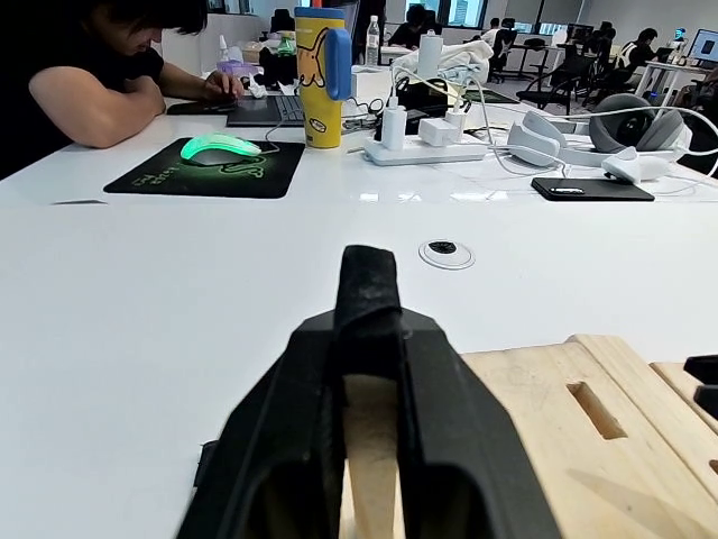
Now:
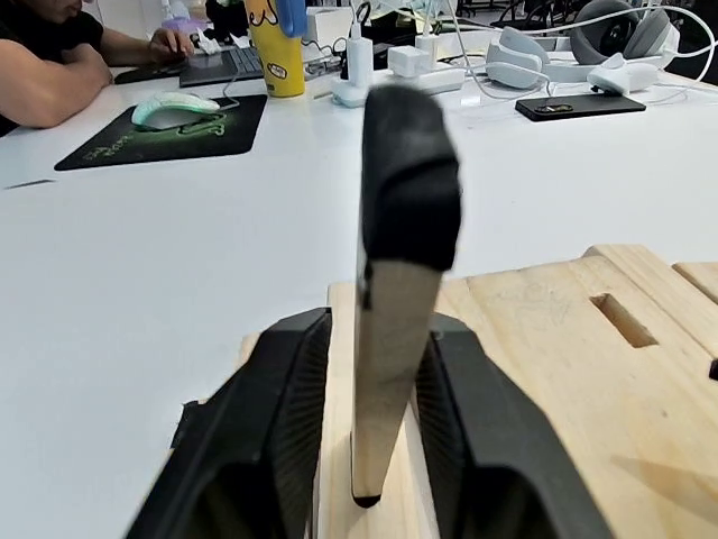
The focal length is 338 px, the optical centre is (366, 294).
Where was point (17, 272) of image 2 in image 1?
[60, 286]
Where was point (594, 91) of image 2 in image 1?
[606, 177]
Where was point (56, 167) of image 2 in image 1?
[105, 189]
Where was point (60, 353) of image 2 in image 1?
[90, 369]
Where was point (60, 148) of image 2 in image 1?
[111, 171]
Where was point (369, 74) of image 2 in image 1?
[400, 139]
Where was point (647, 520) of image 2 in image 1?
out of view
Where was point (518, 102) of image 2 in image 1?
[534, 180]
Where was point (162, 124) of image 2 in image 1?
[207, 160]
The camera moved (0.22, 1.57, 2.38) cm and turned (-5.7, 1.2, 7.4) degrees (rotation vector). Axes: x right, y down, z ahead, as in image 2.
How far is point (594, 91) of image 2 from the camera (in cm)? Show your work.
Same point in image 1: (606, 177)
Lens distortion: small
With the camera's turn undone = (606, 177) rotated by (5.7, -1.2, -7.4) degrees = (586, 109)
Disparity in y = 109 - 91 = 18 px
Pixels from centre = 109 - 294 = -185 px
Depth = (focal length * move down - pixels from centre * move ahead) / disparity = (338 * 1.57 - (-185) * 2.38) / 18 = (530.66 - (-440.3)) / 18 = 970.96 / 18 = 53.9 cm
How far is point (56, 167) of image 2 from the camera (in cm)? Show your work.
Same point in image 1: (105, 189)
Lens distortion: small
With the camera's turn undone = (105, 189) rotated by (5.7, -1.2, -7.4) degrees = (71, 186)
Disparity in y = 186 - 167 = 19 px
Pixels from centre = 186 - 294 = -108 px
Depth = (focal length * move down - pixels from centre * move ahead) / disparity = (338 * 1.57 - (-108) * 2.38) / 19 = (530.66 - (-257.04)) / 19 = 787.7 / 19 = 41.5 cm
